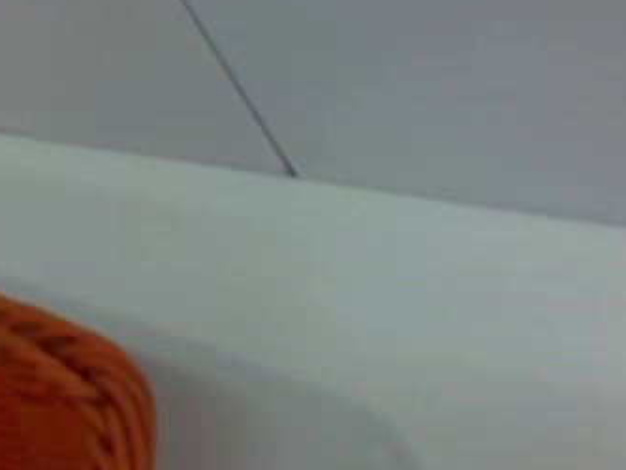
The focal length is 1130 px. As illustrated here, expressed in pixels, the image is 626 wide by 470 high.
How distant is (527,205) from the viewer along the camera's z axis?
344 mm

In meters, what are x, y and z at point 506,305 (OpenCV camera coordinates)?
(0.055, 0.020, 0.329)

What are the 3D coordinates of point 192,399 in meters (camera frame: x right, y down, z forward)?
(-0.037, 0.051, 0.351)

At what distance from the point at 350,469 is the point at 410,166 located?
0.097 meters

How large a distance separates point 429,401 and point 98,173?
0.183 meters

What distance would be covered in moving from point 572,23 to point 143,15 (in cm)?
14.3

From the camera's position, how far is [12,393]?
0.282 metres

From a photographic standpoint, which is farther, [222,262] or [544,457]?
[222,262]

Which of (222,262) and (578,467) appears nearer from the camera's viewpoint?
(578,467)

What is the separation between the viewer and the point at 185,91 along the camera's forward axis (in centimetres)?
38.3

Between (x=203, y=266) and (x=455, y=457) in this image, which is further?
(x=203, y=266)

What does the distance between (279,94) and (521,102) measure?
0.084 meters

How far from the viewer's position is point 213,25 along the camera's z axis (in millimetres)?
344

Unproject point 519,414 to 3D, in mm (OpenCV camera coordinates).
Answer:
(54, 47, 305)

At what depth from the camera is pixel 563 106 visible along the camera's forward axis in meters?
0.300

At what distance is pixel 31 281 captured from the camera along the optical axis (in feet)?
1.370

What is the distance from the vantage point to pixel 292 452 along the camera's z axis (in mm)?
325

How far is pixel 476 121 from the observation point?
322mm

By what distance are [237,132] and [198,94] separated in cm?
1.9

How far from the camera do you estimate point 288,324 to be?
35.6cm

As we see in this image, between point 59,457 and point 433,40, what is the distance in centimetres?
14.4
